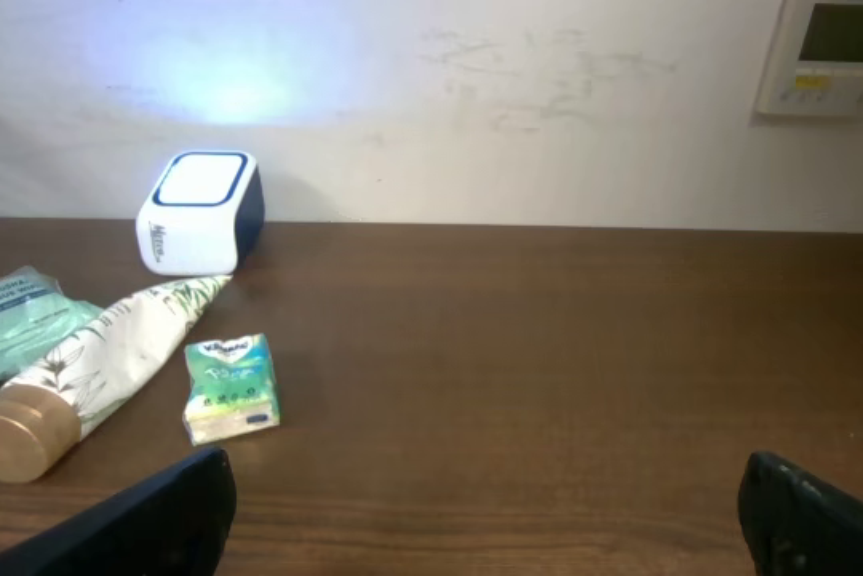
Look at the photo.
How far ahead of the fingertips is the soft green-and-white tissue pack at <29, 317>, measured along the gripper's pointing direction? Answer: approximately 25 centimeters
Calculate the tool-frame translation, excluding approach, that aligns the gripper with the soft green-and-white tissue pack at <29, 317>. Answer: 33 centimeters left / 10 centimeters down
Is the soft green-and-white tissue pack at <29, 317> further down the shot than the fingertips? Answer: no
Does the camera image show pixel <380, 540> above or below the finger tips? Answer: below
